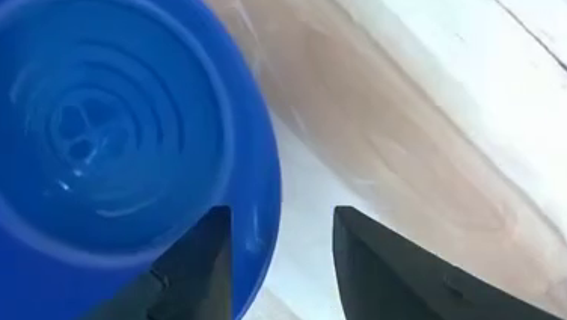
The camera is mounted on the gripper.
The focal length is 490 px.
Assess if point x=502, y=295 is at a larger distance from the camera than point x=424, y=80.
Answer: no
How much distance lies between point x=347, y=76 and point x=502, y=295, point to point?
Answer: They're about 8.4 cm apart.
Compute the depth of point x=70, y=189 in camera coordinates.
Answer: About 15.1 cm.
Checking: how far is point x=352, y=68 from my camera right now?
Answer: Looks like 14.0 cm.
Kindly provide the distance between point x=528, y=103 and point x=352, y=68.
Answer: approx 5.0 cm
